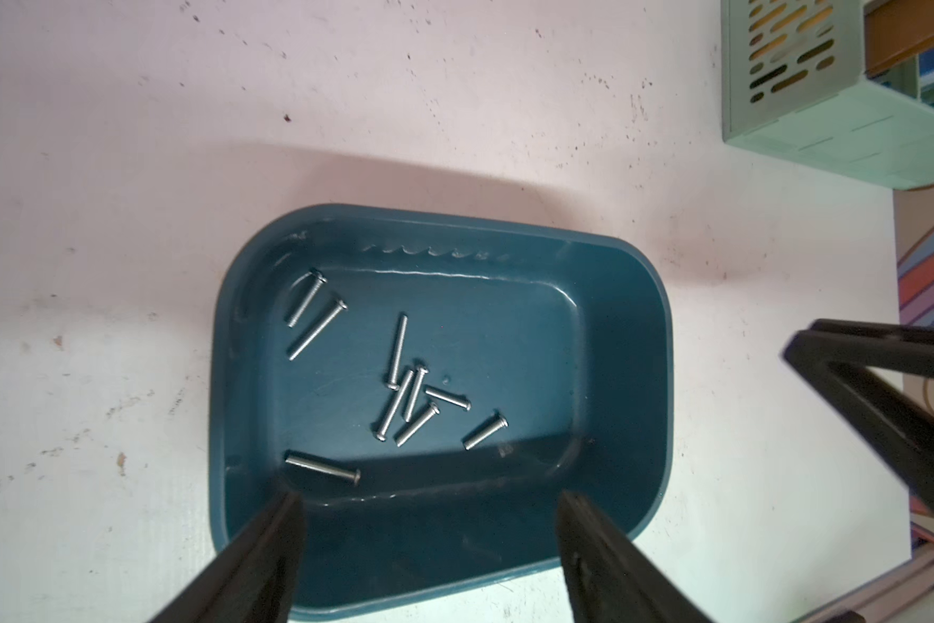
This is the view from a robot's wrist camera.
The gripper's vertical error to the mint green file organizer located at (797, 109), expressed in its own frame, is 9.6 centimetres up.
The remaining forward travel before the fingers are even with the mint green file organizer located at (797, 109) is 26.1 centimetres.
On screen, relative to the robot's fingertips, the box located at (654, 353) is higher.
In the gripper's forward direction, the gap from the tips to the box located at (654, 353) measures 12.4 centimetres.
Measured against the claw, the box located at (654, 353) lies right.
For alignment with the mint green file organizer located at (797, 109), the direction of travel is right.
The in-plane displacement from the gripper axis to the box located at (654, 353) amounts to 14.2 centimetres right and 3.3 centimetres down.
